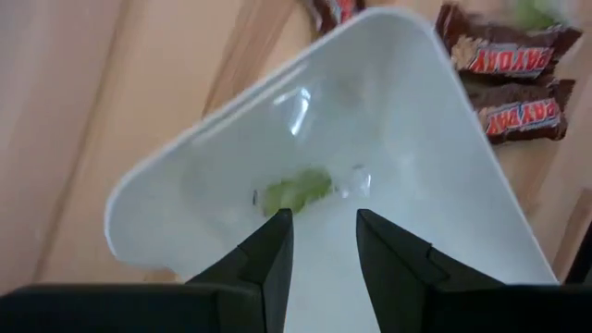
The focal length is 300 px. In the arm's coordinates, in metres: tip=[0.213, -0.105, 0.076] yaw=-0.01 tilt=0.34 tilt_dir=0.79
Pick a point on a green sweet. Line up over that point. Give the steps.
Green sweet: pixel (296, 190)
Spot straight below the gripper: (285, 187)
Error right in the picture ~ 0.007 m
Error up in the picture ~ -0.002 m
Picture right, in the arm's axes = (cos(yaw), sin(yaw)) = (cos(-0.01), sin(-0.01)) = (1.000, -0.010)
Picture up, in the arm's axes = (-sin(yaw), cos(yaw)) = (0.010, 1.000)
Move = error right * picture right + error up * picture up = 0.007 * (1.000, -0.010) + (-0.002) * (0.010, 1.000) = (0.007, -0.002) m
Goal = tip + move = (0.213, -0.105) + (0.007, -0.002) = (0.220, -0.107) m
Length of the move = sqrt(0.007**2 + (-0.002)**2) = 0.007 m
Lined up before moving (within 0.02 m)? 0.007 < 0.02, so yes
